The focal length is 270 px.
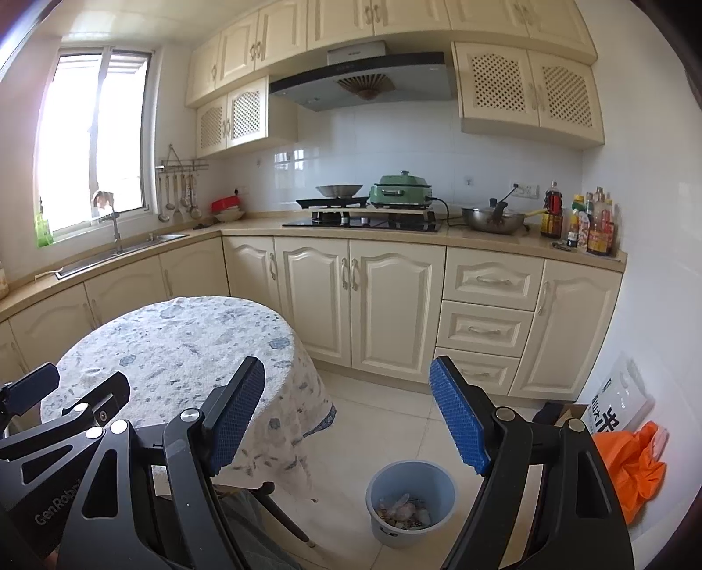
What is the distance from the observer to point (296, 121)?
62.35 inches

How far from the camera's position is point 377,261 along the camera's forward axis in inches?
43.40

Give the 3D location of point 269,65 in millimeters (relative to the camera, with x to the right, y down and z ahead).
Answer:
(-428, -1271, 1108)

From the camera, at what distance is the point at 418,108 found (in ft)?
4.14

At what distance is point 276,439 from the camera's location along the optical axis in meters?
0.31

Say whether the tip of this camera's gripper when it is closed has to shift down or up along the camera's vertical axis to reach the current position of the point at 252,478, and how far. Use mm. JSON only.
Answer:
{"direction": "down", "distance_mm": 211}

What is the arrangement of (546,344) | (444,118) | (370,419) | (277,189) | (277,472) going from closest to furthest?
(277,472) < (546,344) < (370,419) < (444,118) < (277,189)

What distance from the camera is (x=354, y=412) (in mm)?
1153

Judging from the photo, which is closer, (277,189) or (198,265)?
(198,265)

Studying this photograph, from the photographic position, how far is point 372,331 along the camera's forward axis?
1.23m

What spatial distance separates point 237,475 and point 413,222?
1.13 metres

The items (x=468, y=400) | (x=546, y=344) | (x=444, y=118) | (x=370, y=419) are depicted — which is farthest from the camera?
(x=444, y=118)

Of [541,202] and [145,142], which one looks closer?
[541,202]

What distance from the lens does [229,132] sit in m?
1.50

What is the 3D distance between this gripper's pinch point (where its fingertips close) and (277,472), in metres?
0.31

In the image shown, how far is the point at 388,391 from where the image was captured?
1280 millimetres

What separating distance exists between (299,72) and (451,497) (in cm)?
206.9

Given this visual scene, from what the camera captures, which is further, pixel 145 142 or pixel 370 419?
pixel 145 142

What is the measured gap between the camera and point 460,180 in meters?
1.31

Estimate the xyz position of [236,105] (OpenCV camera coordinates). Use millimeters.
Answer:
(-727, -1222, 1407)

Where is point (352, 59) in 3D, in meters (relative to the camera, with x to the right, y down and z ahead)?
(0.040, -1.130, 0.986)

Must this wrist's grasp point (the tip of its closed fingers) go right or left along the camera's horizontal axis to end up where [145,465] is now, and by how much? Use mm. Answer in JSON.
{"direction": "left", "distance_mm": 65}

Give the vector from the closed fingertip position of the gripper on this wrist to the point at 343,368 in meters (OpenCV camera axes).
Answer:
(-0.007, 0.388, 1.267)

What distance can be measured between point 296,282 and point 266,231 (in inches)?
11.78

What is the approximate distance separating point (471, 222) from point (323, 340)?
923mm

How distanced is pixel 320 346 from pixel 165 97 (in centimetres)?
209.3

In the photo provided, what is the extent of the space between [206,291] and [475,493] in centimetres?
163.2
